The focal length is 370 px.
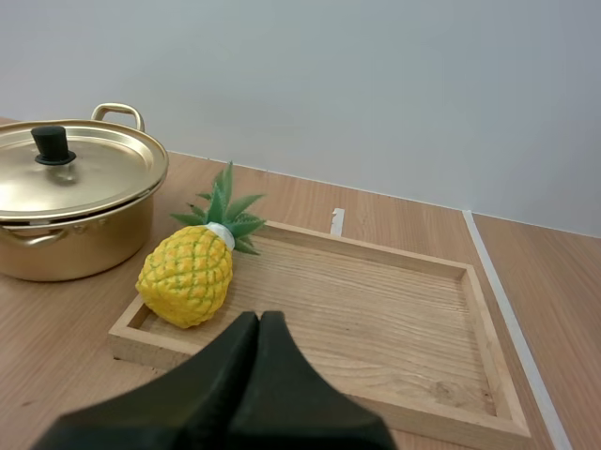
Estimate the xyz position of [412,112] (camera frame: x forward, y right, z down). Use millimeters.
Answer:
(417, 126, -134)

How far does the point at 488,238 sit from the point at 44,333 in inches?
17.32

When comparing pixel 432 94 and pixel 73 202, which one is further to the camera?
pixel 432 94

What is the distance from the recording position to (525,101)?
390 millimetres

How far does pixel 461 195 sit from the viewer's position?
465 mm

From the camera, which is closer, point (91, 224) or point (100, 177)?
point (91, 224)

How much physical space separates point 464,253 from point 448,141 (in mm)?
135

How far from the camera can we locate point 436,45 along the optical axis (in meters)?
0.373

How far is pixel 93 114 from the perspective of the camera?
0.363 metres

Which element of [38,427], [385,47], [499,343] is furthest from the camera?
[385,47]

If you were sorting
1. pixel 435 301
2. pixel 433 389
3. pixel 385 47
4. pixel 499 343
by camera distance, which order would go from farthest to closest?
pixel 385 47
pixel 435 301
pixel 499 343
pixel 433 389

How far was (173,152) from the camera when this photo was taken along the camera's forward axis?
499 mm

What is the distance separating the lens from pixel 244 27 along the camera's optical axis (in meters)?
0.394

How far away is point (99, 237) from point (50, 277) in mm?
51

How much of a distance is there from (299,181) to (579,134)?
12.79 inches

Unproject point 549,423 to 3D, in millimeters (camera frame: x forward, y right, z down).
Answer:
(243, 167, 132)

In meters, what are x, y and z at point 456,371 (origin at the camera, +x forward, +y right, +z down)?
(0.259, 0.110, 0.103)

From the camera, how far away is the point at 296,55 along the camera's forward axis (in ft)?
1.320

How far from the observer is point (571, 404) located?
0.846 feet

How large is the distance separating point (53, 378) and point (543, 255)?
1.563 feet

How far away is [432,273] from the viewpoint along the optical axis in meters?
0.343

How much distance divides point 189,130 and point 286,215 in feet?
0.612
